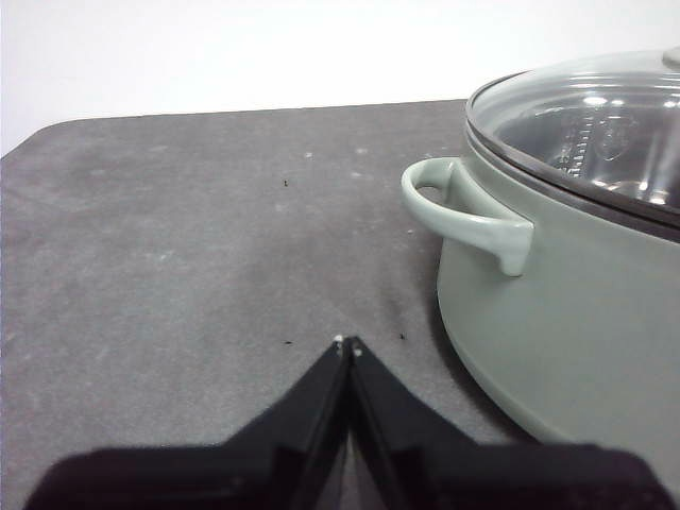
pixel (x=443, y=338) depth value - 0.298 m
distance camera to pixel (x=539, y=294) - 0.191 m
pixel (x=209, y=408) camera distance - 0.259 m
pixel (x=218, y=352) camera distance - 0.294 m
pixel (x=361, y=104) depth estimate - 0.727 m
